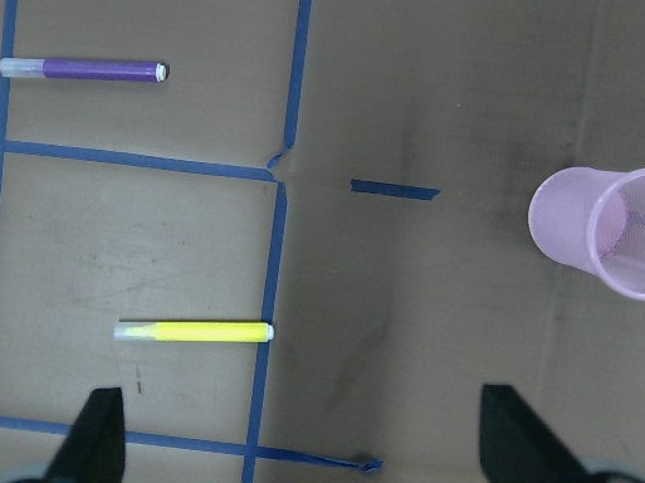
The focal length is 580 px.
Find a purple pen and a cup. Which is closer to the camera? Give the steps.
Purple pen: pixel (11, 67), depth ≈ 47.1 cm
Cup: pixel (592, 219), depth ≈ 38.7 cm
Depths: 38.7 < 47.1
Closer: cup
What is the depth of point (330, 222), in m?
0.486
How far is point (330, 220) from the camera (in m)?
0.486
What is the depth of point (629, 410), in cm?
49.6
